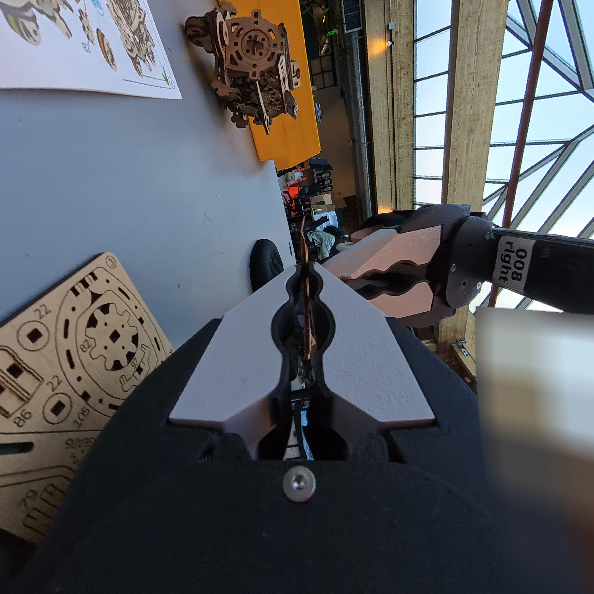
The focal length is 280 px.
Operator: I'd like the distance from the camera to the surface at (x=82, y=6). (Unit: centimeters) Write numbers in words.
Robot: Eleven centimetres
Operator: depth check: the surface at (x=167, y=207) beyond the surface at (x=456, y=6)? Answer yes or no.
Robot: No
Operator: I'd like to know which is nearer the camera: the strip at (x=305, y=303) or the surface at (x=310, y=379).
Robot: The strip at (x=305, y=303)
Operator: Quick one: the surface at (x=233, y=161) nearer the lens than the surface at (x=372, y=395)? Answer yes or no.
Robot: No
Operator: Tell me the distance from the viewpoint to the surface at (x=580, y=93). (Unit: centimeters) Write numbers in words.
Robot: Four hundred twenty centimetres
Operator: What's the length of the vector from the surface at (x=456, y=6) to the strip at (x=305, y=303)? (Unit: centimeters) Write numbers in words.
Robot: Four hundred sixty-nine centimetres
